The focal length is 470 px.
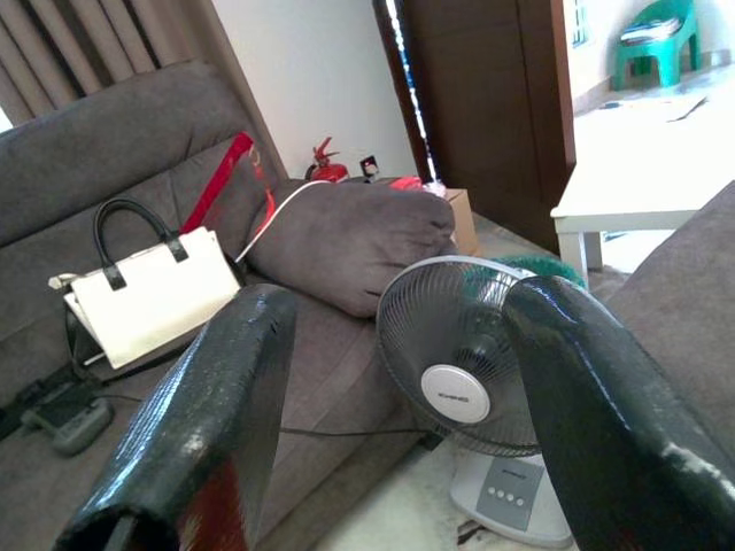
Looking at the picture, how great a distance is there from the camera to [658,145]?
125.8 centimetres

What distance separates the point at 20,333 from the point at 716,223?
3.903 ft

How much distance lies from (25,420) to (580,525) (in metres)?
0.986

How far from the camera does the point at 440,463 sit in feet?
3.386

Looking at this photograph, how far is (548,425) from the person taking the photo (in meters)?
0.083

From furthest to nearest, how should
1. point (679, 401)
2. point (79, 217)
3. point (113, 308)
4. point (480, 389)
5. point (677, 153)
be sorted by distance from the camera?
point (677, 153), point (79, 217), point (113, 308), point (480, 389), point (679, 401)

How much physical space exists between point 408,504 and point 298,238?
610 mm

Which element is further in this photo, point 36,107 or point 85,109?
point 36,107

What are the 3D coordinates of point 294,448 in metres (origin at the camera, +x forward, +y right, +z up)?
(0.752, -0.121, -0.287)

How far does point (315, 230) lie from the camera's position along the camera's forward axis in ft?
3.102

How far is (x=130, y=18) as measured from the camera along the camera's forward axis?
1.279m

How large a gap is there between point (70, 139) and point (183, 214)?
0.912 ft

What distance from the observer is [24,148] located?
3.223 ft

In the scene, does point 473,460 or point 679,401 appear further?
point 473,460

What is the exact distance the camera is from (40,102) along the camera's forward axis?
1.198 m

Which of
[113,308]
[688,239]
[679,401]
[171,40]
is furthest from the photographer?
[171,40]

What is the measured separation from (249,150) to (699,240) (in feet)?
2.984

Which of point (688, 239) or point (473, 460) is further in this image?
point (473, 460)

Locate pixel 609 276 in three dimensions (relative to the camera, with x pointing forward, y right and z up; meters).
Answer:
(1.342, 0.702, -0.011)

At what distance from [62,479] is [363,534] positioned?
22.20 inches

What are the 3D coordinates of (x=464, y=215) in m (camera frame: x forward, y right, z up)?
(1.228, 0.254, 0.152)

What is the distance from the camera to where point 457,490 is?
92.7 cm

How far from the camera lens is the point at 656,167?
1153mm
